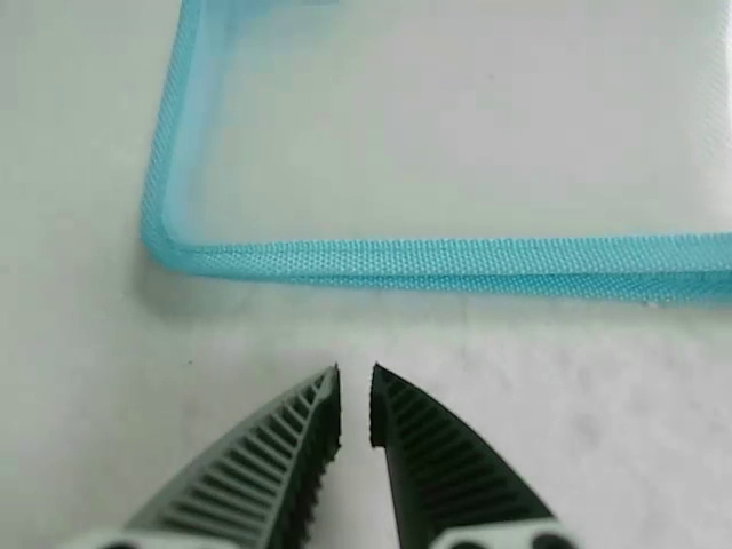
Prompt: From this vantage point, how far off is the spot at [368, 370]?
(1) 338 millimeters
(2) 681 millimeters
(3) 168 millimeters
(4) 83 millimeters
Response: 3

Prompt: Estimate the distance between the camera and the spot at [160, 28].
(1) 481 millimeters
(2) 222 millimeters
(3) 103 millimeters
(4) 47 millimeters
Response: 2

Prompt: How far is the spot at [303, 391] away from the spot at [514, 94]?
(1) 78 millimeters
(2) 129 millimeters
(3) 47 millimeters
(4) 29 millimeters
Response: 2

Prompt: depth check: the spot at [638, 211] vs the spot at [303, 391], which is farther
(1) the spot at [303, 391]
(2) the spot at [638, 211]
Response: 2

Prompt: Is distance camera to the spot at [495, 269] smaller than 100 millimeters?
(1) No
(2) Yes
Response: 1

